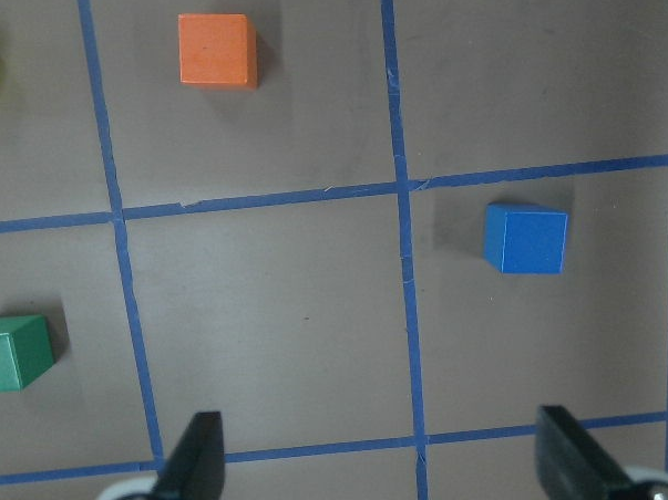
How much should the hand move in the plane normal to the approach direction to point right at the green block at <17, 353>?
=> 27.2 cm to the left, 6.7 cm down
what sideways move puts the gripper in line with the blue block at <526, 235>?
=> 13.3 cm to the right
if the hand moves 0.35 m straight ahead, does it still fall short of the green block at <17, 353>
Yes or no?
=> no
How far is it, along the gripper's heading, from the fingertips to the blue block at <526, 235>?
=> roughly 24.2 cm
